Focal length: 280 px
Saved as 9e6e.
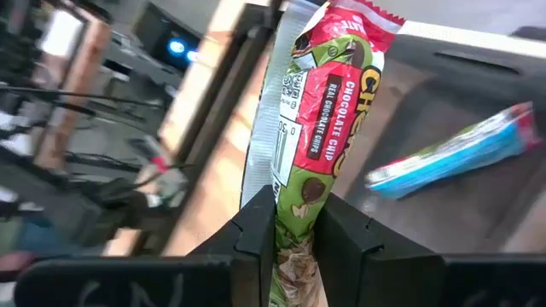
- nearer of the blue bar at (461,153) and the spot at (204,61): blue bar at (461,153)
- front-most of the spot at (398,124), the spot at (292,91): spot at (292,91)
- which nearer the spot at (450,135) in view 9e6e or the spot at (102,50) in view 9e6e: spot at (450,135) in view 9e6e
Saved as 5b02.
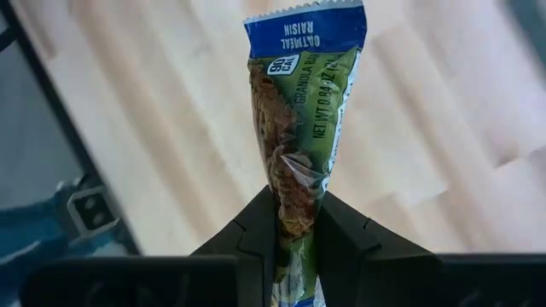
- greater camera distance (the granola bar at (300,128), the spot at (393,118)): spot at (393,118)
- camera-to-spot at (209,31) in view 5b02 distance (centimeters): 28.2
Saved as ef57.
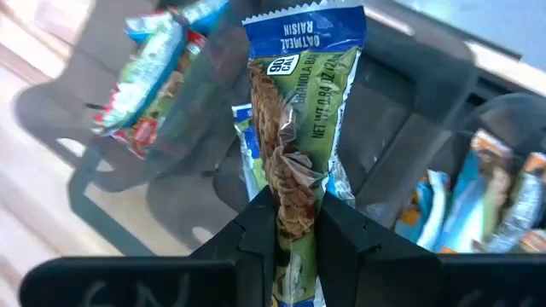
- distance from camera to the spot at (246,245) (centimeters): 6.2
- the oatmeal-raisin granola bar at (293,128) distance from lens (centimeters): 8.2
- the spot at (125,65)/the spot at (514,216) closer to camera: spot at (514,216)
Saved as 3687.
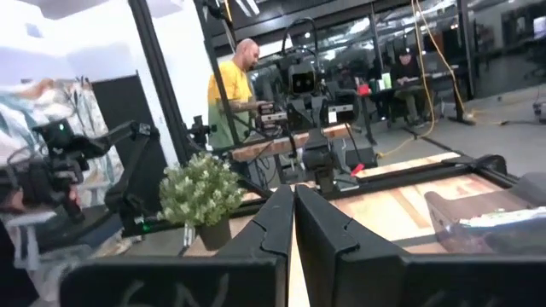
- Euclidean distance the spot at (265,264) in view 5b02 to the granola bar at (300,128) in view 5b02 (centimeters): 3.8
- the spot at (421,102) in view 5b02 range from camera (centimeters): 25.0
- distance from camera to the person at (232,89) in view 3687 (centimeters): 212.5
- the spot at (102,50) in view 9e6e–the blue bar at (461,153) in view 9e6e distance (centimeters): 138.9
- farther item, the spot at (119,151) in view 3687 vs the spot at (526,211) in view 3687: spot at (119,151) in view 3687
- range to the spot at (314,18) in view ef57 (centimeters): 8.7
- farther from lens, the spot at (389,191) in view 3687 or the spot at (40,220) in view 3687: spot at (40,220) in view 3687
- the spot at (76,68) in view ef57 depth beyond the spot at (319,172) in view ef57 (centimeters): 23.6
